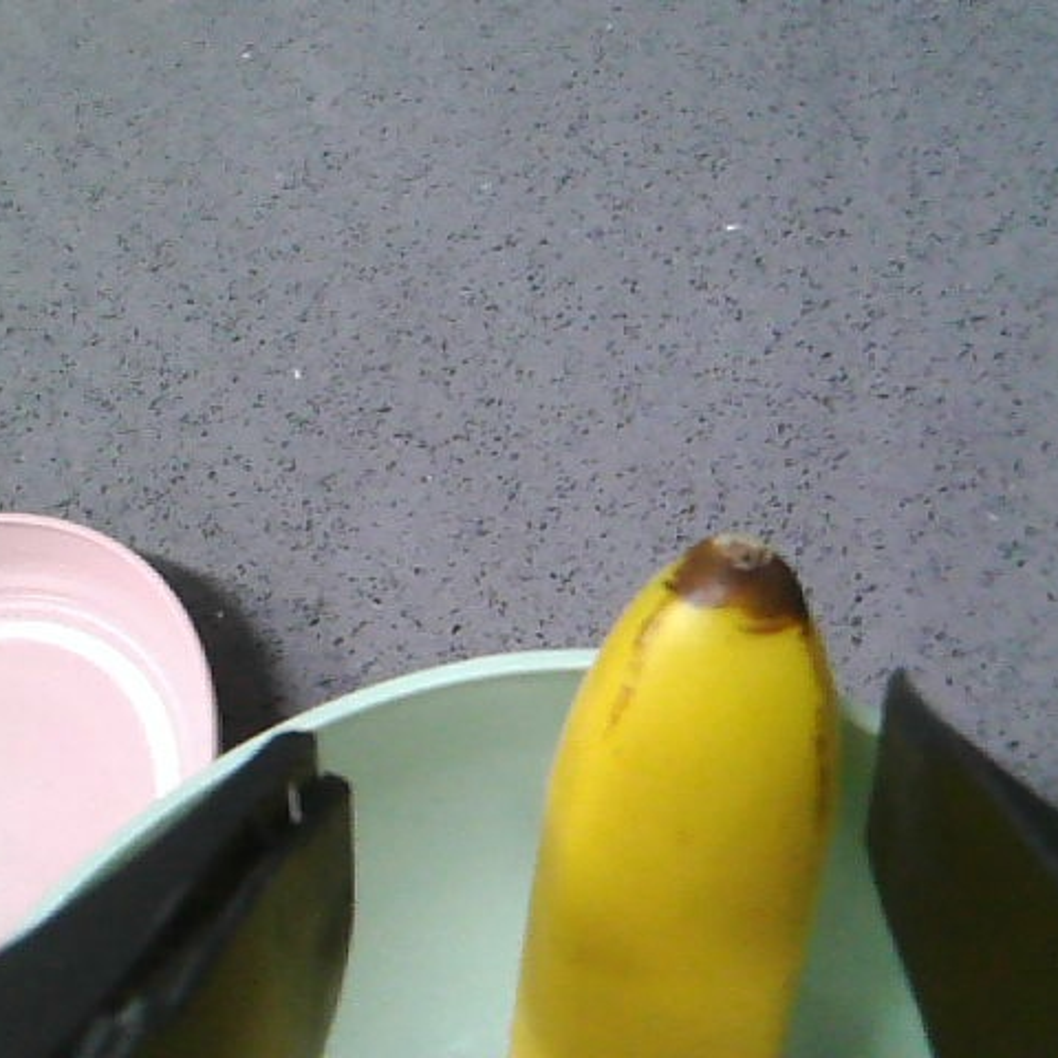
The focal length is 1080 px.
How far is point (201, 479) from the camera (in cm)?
34.4
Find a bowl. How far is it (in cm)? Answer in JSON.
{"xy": [444, 750], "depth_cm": 18.2}
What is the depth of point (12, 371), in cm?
39.5
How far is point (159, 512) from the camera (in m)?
0.339
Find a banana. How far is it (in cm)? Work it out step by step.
Location: (693, 781)
Edge pixels: (550, 785), (831, 828)
Size in the image = sqrt((831 - 550)^2 + (828 - 785)^2) = 284 px
True size: about 3.5 cm
Depth = focal length * true size / size in the image = 1080 * 3.5 / 284 = 13.3 cm
